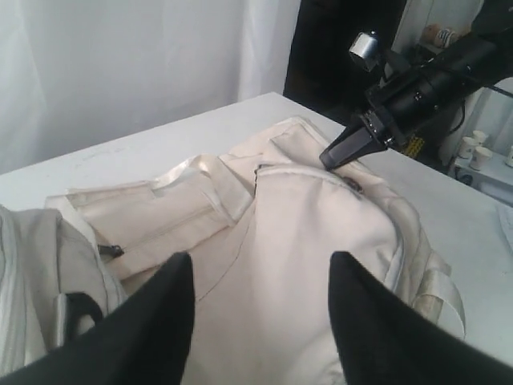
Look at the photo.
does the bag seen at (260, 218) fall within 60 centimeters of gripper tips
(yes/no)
yes

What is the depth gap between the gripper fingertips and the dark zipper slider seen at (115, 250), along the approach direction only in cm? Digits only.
29.1

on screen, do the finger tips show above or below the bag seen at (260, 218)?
below

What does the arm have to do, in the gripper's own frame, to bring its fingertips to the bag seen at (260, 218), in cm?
right 0.4, down 12.9, forward 29.5

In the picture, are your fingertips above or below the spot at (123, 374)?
above

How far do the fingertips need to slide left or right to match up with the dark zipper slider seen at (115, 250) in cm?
left 16.1

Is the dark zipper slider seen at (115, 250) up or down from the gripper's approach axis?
down

